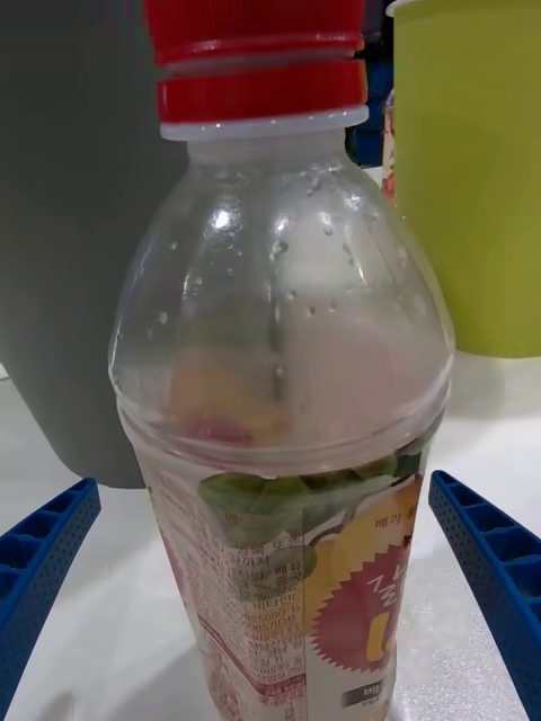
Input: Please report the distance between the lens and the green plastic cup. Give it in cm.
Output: Approx. 25.7 cm.
